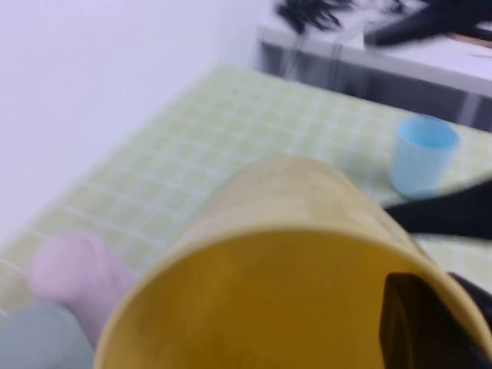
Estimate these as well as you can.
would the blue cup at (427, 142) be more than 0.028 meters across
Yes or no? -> Yes.
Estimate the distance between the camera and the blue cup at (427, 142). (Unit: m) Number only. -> 0.64
